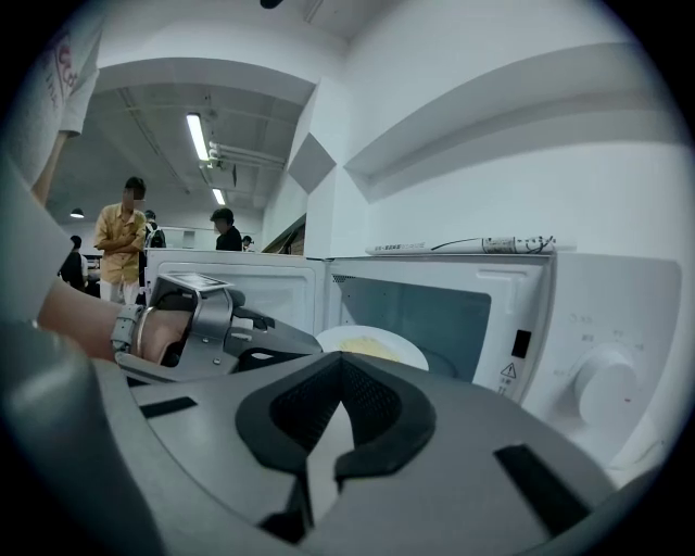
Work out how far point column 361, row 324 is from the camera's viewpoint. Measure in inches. 16.8 inches
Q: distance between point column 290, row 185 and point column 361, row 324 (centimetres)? 201.0 centimetres
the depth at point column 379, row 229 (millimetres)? 706 millimetres
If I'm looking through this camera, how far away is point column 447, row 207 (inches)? 17.4 inches
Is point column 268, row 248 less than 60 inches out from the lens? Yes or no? no
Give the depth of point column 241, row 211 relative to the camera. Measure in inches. 160.7 inches
